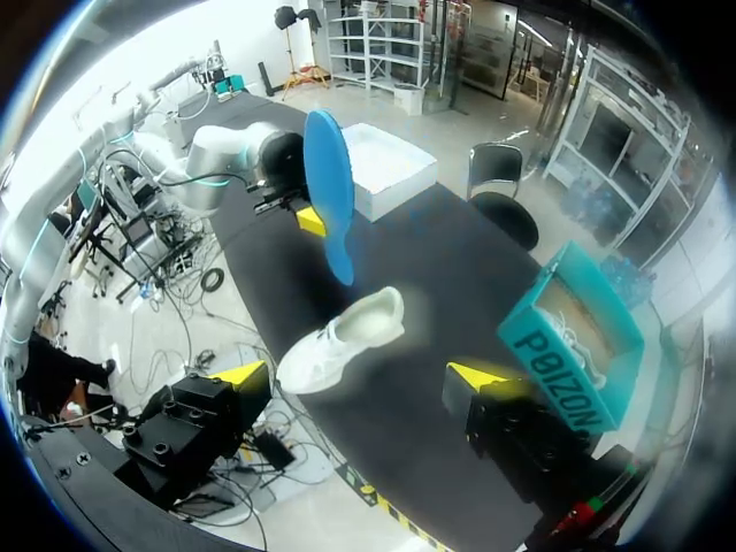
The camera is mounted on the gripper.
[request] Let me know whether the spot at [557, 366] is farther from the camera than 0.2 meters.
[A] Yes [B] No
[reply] A
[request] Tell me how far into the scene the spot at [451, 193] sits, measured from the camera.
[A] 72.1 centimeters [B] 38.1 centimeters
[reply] A
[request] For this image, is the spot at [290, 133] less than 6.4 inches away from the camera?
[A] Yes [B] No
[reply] B
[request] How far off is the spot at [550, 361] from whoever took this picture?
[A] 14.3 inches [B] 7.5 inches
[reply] A
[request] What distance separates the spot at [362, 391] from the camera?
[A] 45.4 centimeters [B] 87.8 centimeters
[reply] A
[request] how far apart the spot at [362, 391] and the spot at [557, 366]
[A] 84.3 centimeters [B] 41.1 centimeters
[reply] B
